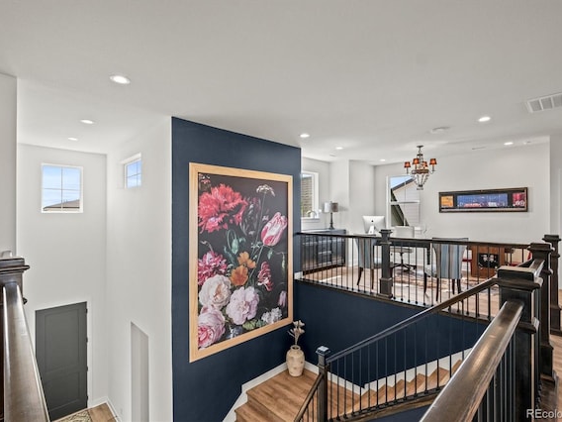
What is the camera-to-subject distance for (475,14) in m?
1.92

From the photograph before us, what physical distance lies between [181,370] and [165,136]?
10.2 ft

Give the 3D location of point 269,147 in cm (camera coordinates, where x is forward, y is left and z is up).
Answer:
(517, 20, 111)

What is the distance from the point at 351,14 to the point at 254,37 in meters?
0.67

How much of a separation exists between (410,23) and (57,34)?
240 cm

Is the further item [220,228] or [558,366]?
[220,228]

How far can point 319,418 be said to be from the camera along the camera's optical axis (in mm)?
3456

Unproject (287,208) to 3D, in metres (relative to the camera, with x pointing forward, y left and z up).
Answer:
(5.43, -0.11, 0.04)

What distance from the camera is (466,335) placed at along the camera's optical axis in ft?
11.7

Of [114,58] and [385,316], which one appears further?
[385,316]

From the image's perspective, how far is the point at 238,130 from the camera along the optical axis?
447cm

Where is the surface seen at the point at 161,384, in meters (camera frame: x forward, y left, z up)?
(3.97, 1.60, -2.33)

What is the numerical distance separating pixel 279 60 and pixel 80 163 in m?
5.02

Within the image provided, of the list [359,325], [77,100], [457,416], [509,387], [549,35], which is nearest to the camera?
[457,416]

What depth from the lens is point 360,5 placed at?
71.3 inches

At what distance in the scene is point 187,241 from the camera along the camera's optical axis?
400 cm

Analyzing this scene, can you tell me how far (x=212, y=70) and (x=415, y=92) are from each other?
6.82 ft

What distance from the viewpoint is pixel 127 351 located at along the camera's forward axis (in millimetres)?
5059

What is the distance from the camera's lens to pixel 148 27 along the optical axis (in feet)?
6.50

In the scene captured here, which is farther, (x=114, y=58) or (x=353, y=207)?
(x=353, y=207)

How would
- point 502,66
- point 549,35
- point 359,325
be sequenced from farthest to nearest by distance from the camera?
point 359,325 > point 502,66 > point 549,35

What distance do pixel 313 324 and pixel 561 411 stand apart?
138 inches

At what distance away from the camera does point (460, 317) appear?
11.9 feet
